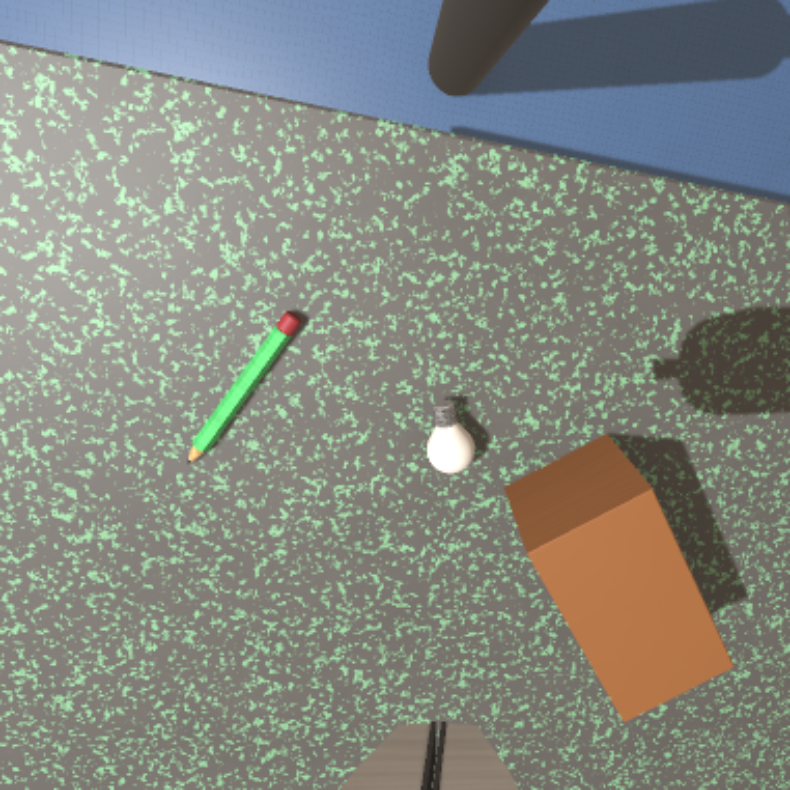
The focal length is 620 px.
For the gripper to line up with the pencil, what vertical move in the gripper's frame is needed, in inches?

1.0 in up

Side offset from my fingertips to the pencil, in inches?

4.8 in left

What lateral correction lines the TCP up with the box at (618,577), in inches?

2.9 in right

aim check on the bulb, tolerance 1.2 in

yes

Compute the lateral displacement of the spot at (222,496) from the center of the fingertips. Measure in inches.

5.8 in left

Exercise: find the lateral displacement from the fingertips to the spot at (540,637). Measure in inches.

1.6 in right

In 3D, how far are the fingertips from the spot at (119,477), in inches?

around 12.1 in

